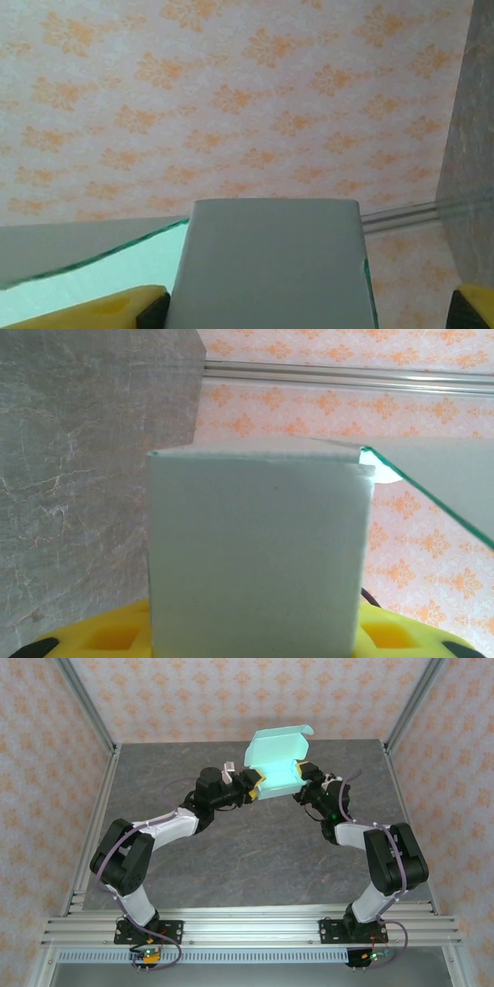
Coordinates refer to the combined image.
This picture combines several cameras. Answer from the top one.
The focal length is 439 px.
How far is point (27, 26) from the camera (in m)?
0.411
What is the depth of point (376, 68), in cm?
53.0
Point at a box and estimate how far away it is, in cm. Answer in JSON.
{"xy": [271, 311], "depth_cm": 8.7}
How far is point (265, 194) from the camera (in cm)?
75.1
